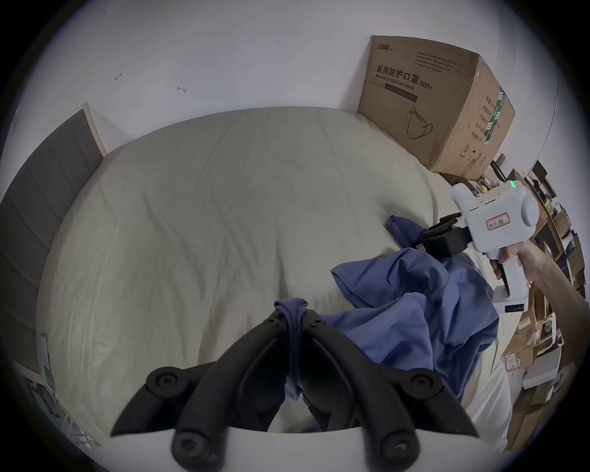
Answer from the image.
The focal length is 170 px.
> Between the surface at column 187, row 180 and the surface at column 380, row 115, what's the distance (millimeters)? A rough figure will do.
Around 867 millimeters
> I'd like the distance from the camera to the surface at column 241, row 131. Report lengths in millimeters. A rough figure will do.
Around 493 millimeters
> How much is the distance from the surface at column 157, row 143 to the surface at column 353, row 122 (millimeters)? A rough figure will do.
Around 831 millimeters
> Let me know the depth of the surface at column 353, row 122. Report lengths in millimeters. A rough figure will do.
Around 646 millimeters
> Where along the depth axis is the surface at column 433, row 216, counting from the camera (millimeters)? A rough figure will do.
Around 327 millimeters
